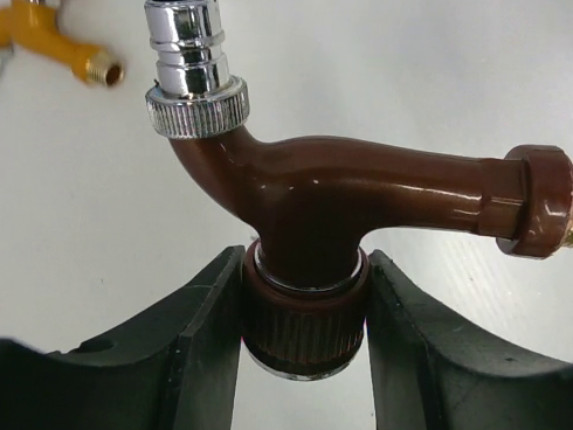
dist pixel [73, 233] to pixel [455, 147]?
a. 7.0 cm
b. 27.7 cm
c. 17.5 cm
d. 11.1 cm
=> b.
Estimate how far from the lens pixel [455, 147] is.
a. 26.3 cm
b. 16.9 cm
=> a.
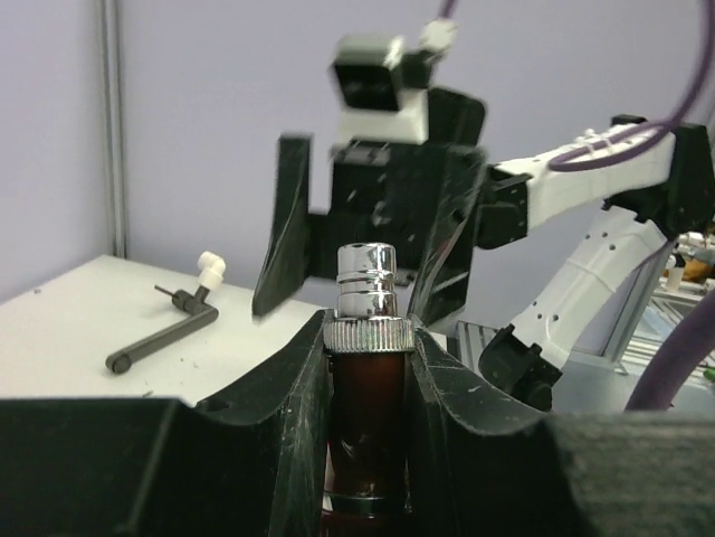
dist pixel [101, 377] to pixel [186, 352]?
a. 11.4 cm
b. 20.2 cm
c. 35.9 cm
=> a.
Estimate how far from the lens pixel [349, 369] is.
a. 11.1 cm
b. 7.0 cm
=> a.
